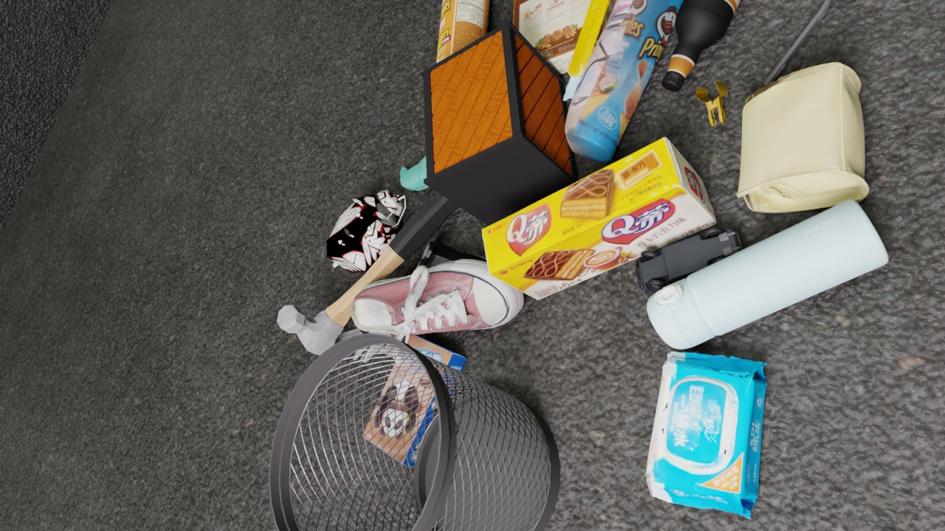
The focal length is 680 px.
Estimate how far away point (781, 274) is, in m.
0.605
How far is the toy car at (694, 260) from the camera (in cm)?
70.5
